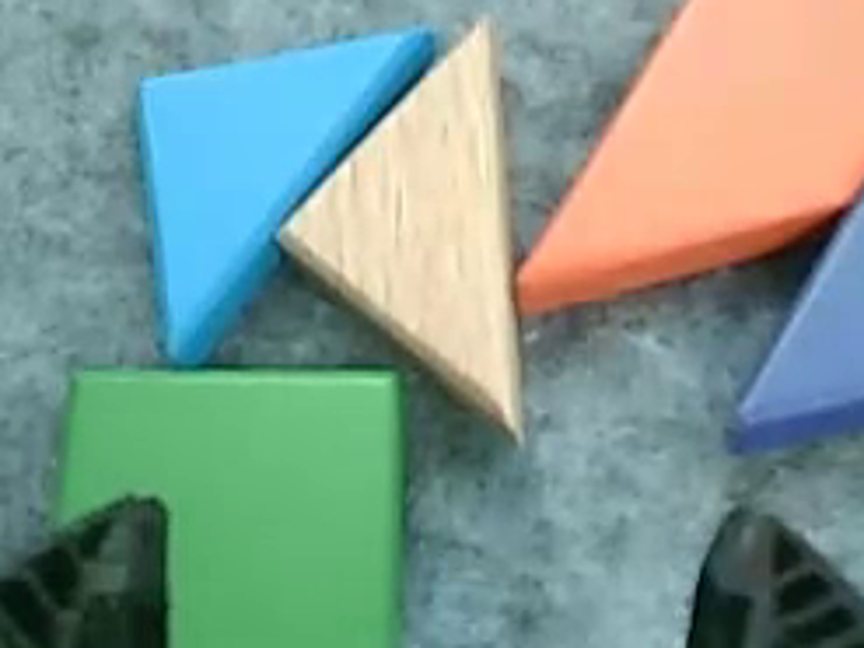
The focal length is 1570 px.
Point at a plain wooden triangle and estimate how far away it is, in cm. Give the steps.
Pixel: (407, 229)
Edge pixels: (285, 244), (508, 228)
Size in pixels = sqrt((508 - 285)^2 + (244 - 228)^2) = 224 px
Physical size: about 2.3 cm
Depth = focal length * physical size / size in pixels = 1570 * 2.3 / 224 = 16.1 cm
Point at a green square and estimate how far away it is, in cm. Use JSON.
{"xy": [274, 471], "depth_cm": 15.6}
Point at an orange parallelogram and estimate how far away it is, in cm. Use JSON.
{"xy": [764, 106], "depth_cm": 16.1}
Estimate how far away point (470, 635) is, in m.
0.155
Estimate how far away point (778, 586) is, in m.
0.107
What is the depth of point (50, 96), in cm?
19.0
